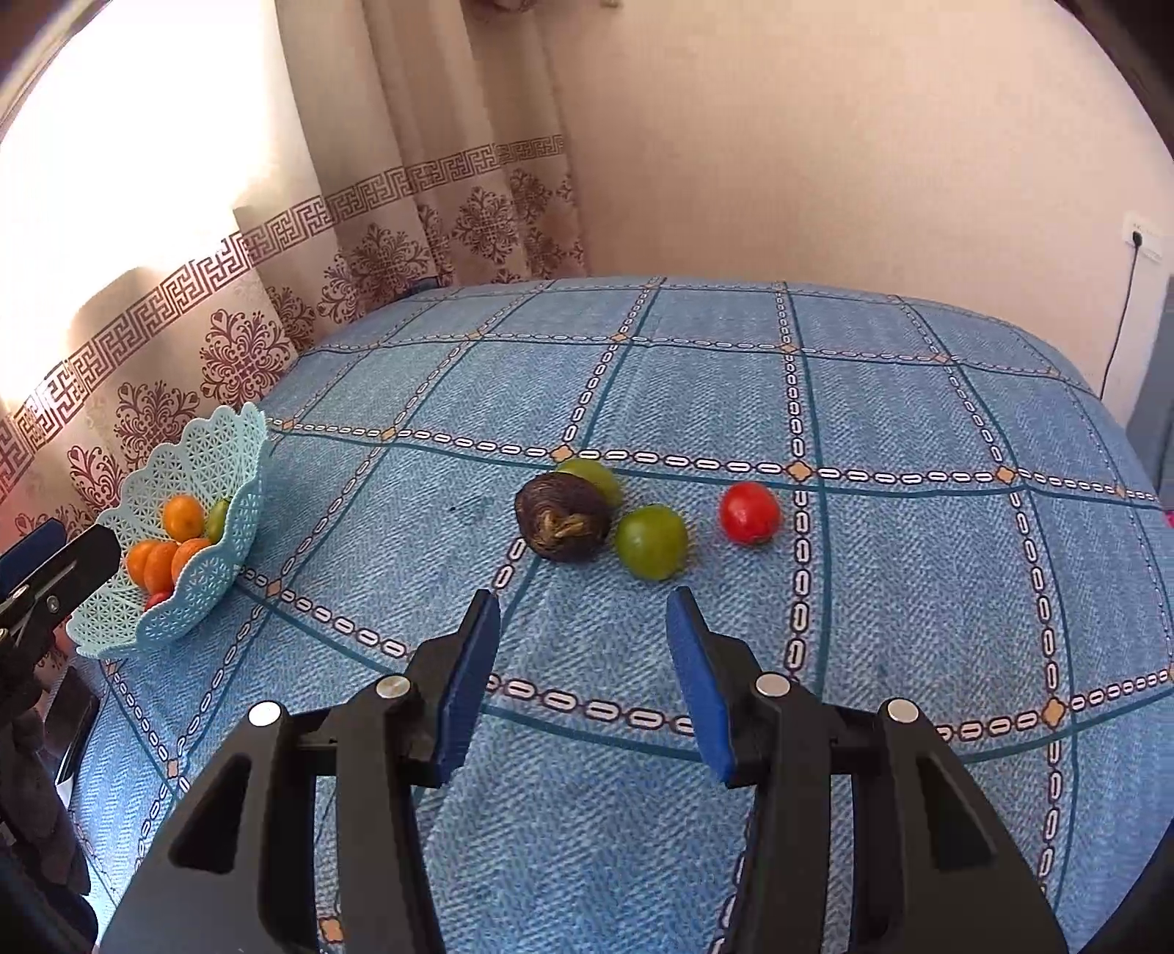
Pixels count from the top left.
Query: Can you estimate how wide the dark brown fruit seen at (x=563, y=516) actually is, in cm?
Result: I'd say 4.1 cm.
Query: Report the depth value at the red tomato seen at (x=749, y=512). Report lengths in cm.
Result: Depth: 17.4 cm.
Query: Work out whether the pale blue lattice basket seen at (x=213, y=470) or the dark brown fruit seen at (x=563, y=516) is the more distant one.
Result: The pale blue lattice basket is more distant.
